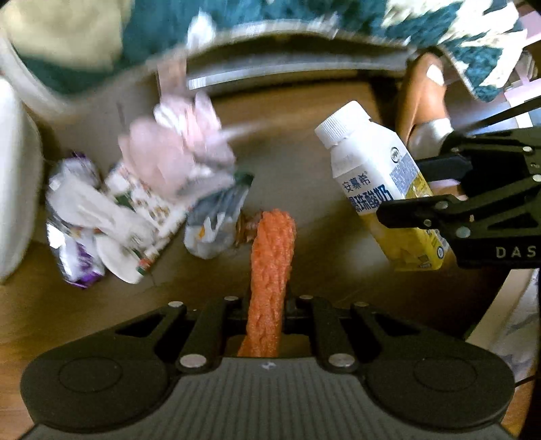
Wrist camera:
Q1. Do you have the brown floor in sight?
A1. yes

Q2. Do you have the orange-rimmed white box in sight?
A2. no

Q3. Determine whether point 478,298 is located at a distance greater than 280 mm from the camera.
A3. yes

Q4. Compare the depth of point 357,264 and point 216,182. Which is farther?
A4. point 357,264

